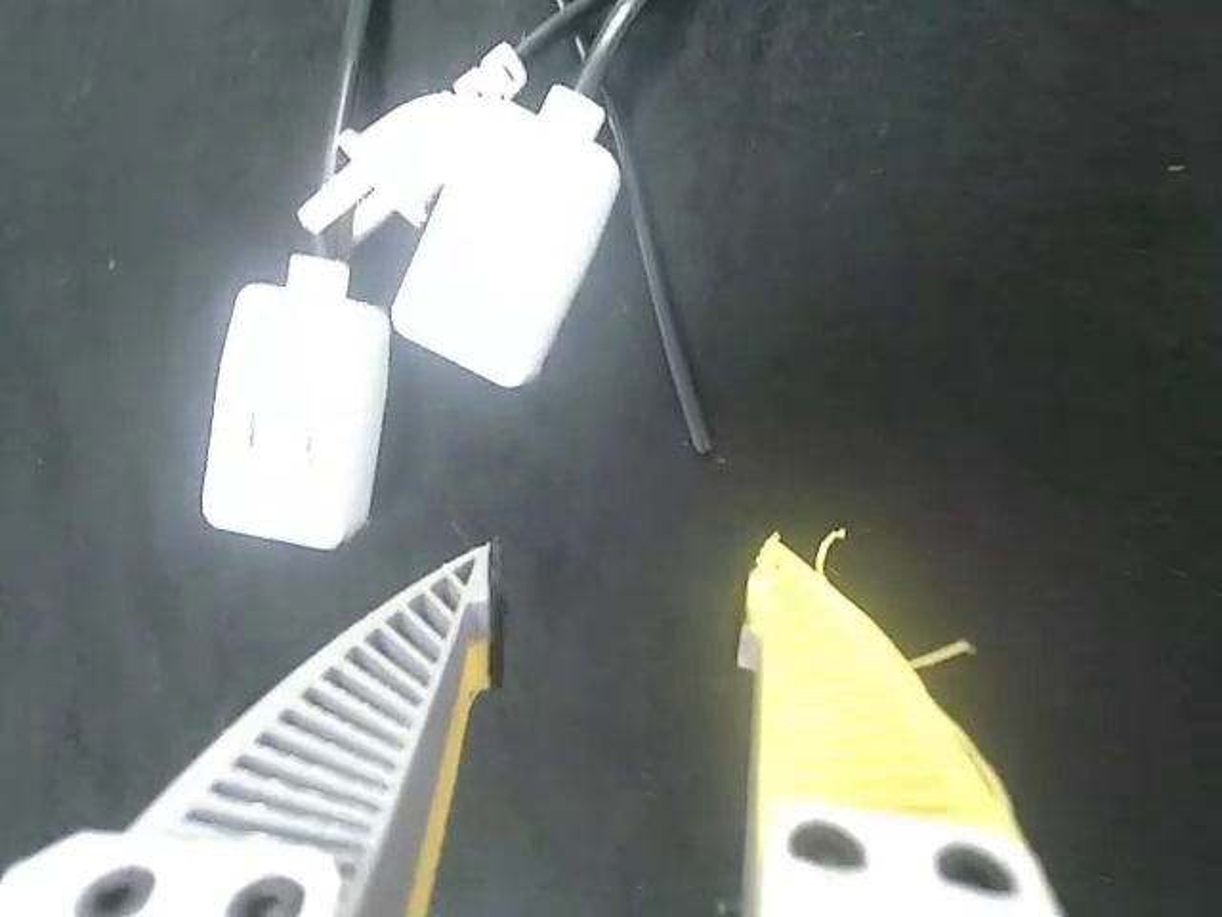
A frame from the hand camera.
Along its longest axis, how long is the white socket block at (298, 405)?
Roughly 5.5 cm.
